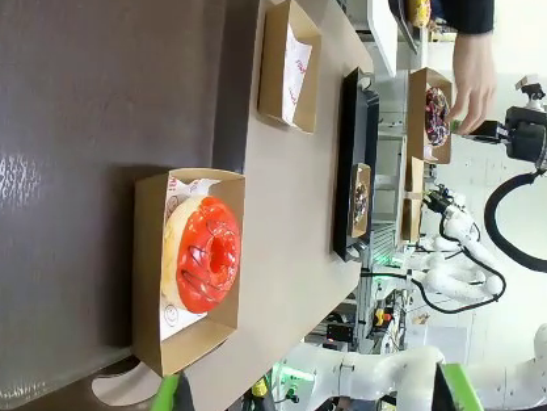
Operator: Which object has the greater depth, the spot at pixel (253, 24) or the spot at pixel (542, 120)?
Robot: spot at pixel (542, 120)
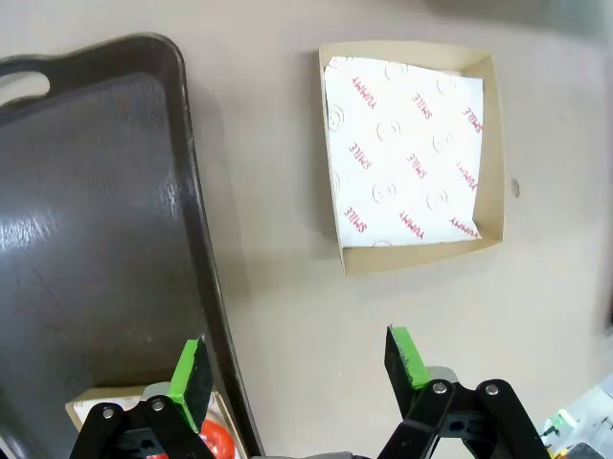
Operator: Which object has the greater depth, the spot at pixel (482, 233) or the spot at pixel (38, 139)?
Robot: spot at pixel (482, 233)
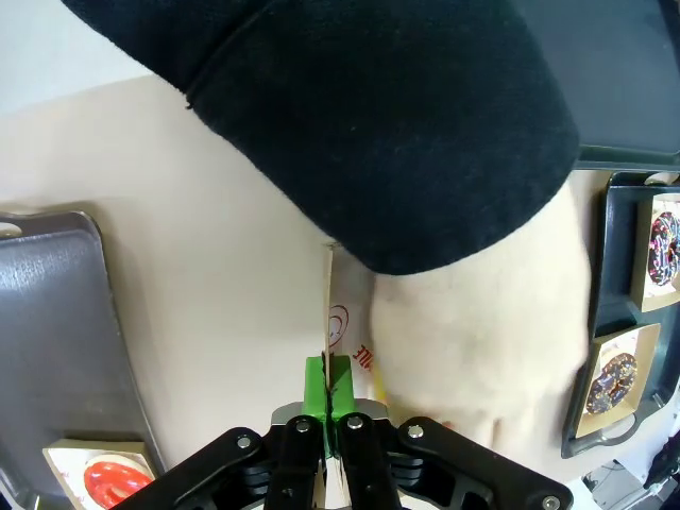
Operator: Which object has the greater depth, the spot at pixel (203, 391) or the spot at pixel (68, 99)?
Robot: spot at pixel (203, 391)
